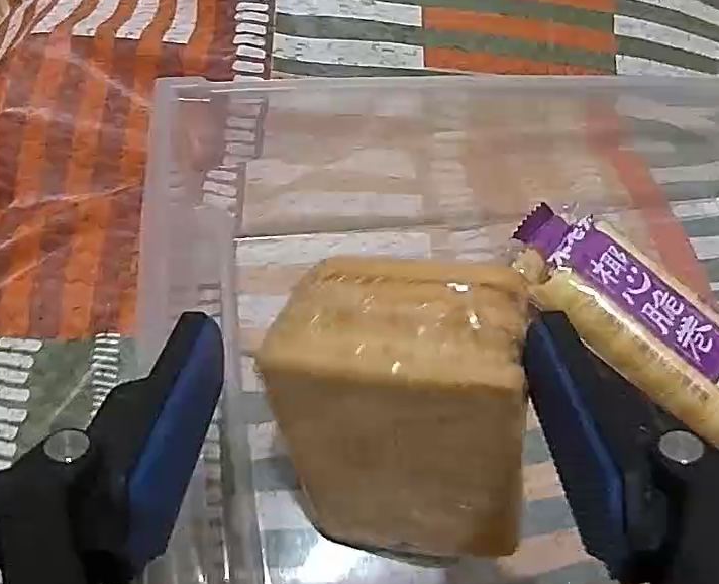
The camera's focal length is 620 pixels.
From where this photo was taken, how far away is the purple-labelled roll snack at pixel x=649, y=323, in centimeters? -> Approximately 19.7 centimeters.
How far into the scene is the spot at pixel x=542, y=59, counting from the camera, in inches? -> Looks like 11.9 inches.
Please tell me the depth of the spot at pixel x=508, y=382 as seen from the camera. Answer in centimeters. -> The camera is 10.8 centimeters from the spot at pixel x=508, y=382.
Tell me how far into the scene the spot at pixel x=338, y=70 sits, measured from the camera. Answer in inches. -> It's 11.2 inches away.
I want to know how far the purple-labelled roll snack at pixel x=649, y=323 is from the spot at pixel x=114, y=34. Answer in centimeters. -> Close to 26.7 centimeters.
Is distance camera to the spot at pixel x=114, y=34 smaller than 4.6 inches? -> no
